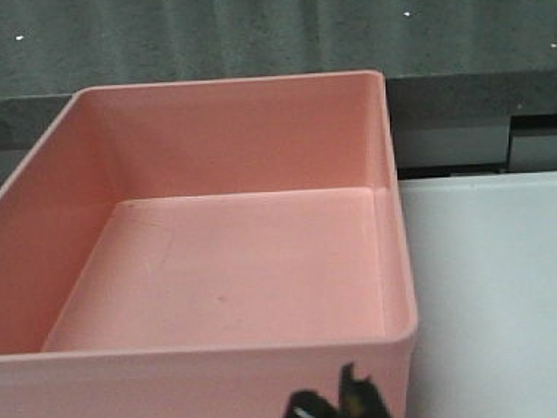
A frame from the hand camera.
Tell me how far into the scene pixel (109, 308) sits, measured from the camera.
=> That's 0.496 m.
Which sits closer to the camera, pixel (66, 134) or pixel (393, 387), in this frame?
=> That would be pixel (393, 387).
Find the depth of pixel (524, 254).
=> Roughly 0.504 m from the viewpoint.
Camera-to-pixel (471, 170) range?
=> Roughly 0.615 m from the viewpoint.
